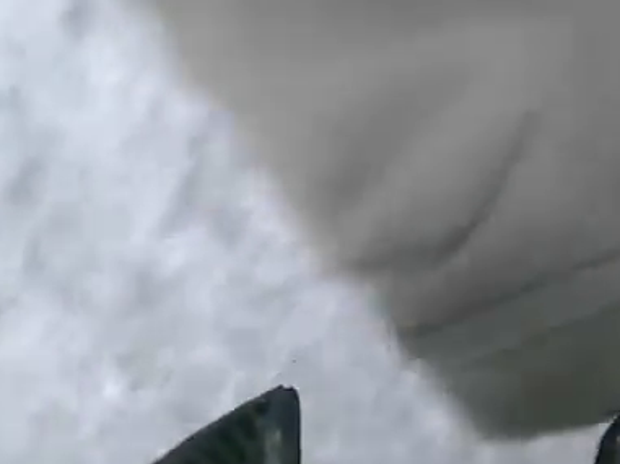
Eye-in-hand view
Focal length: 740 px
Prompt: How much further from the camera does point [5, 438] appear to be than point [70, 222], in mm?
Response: Looks like 36 millimetres.

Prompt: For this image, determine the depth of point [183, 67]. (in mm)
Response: Approximately 142 millimetres.

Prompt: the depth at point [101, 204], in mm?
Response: Looks like 158 millimetres.

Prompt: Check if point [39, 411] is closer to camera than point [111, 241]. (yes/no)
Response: no

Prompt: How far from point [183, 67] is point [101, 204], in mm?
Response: Around 36 millimetres, point to point.

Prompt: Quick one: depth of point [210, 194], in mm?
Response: 153 millimetres, roughly.

